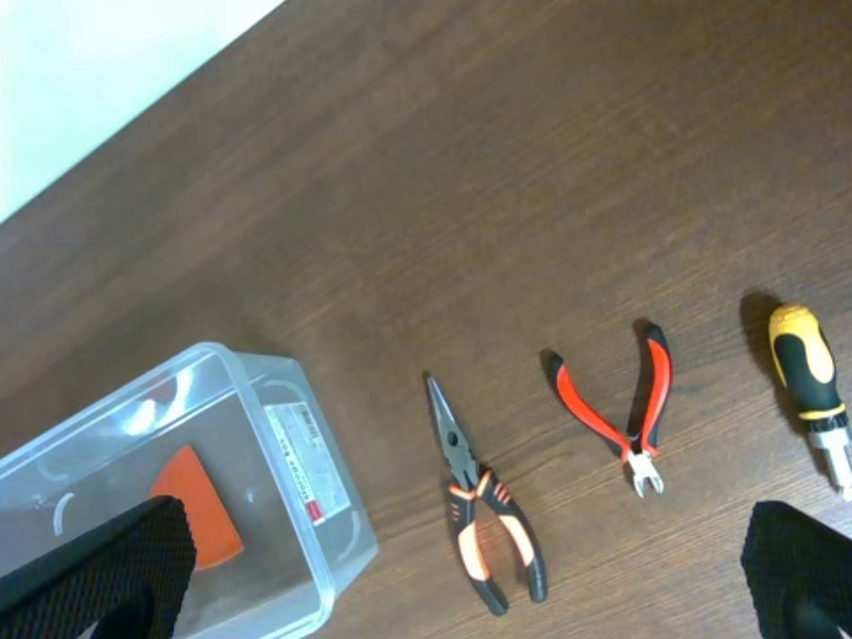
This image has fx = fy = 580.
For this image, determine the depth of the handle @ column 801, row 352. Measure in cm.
33.1 centimeters
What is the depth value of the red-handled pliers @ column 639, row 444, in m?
0.370 meters
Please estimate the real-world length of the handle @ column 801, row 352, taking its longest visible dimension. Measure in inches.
2.8 inches
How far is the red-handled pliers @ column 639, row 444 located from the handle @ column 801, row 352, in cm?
11.0 centimeters
